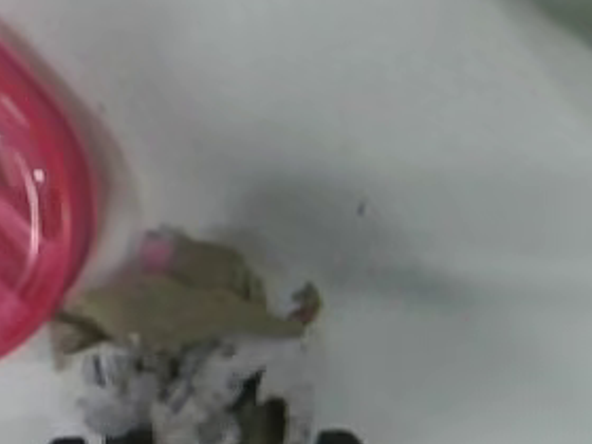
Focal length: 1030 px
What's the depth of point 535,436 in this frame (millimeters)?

I'd say 133mm.

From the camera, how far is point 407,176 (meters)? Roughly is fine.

About 0.13m.

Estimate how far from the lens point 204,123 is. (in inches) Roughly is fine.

Point 204,123 sits about 5in away.

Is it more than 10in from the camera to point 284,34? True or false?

false

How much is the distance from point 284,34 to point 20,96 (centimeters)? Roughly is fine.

Roughly 3cm.

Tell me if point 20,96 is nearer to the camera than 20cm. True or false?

true

